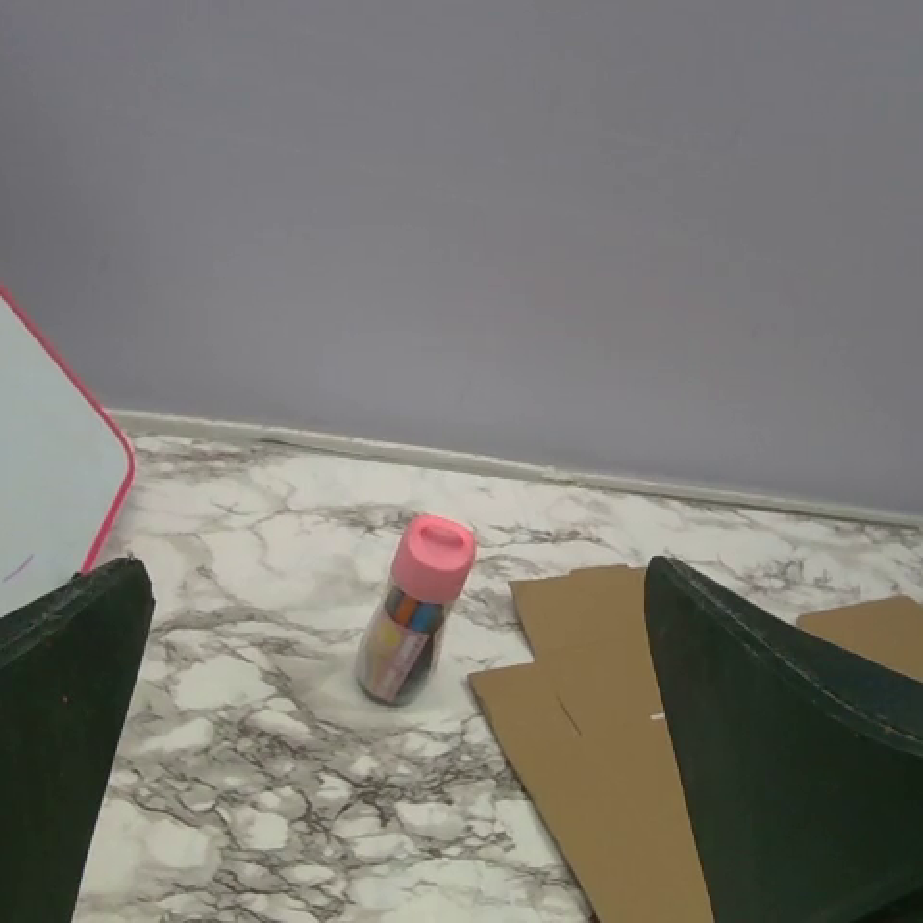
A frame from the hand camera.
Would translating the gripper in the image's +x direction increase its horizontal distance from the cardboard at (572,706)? no
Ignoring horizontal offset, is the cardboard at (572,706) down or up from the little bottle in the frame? down
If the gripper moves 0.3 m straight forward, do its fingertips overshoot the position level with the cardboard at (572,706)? yes
